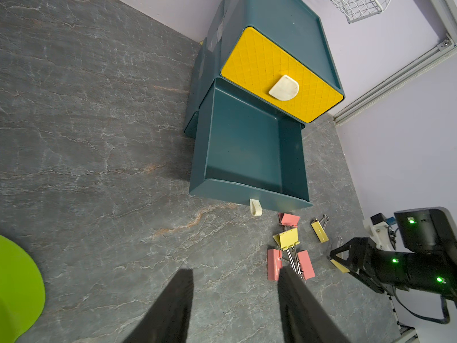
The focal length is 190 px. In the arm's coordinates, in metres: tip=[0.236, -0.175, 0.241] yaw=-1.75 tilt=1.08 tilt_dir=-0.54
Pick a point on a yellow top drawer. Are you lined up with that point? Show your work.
Yellow top drawer: pixel (259, 62)
Spot straight below the gripper: (141, 280)
Error right in the picture ≈ 0.058 m
Error up in the picture ≈ 0.232 m
Picture right, in the arm's axes = (cos(yaw), sin(yaw)) = (cos(-1.75), sin(-1.75)) = (-0.178, -0.984)
Picture up, in the arm's axes = (-sin(yaw), cos(yaw)) = (0.984, -0.178)
Move = error right × picture right + error up × picture up = 0.058 × (-0.178, -0.984) + 0.232 × (0.984, -0.178) = (0.218, -0.098) m
New position = tip + move = (0.236, -0.175) + (0.218, -0.098) = (0.454, -0.273) m
Distance to move = √(0.218² + (-0.098)²) = 0.239 m
Lined up (within 0.02 m)? 0.239 ≥ 0.02, so no
